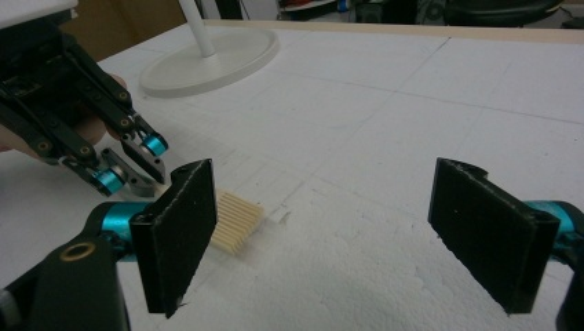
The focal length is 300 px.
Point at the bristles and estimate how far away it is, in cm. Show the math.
Position in the image: (237, 221)
Edge pixels: (222, 248), (242, 199)
Apparent span = √((242 − 222)² + (248 − 199)²) = 53 px
Physical span ≈ 3.1 cm
Distance from the camera = focal length × physical span ÷ apparent span = 300 × 3.1 ÷ 53 = 17.5 cm
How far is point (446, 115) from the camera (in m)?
0.228
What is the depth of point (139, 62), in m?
0.536
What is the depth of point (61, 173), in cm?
29.1
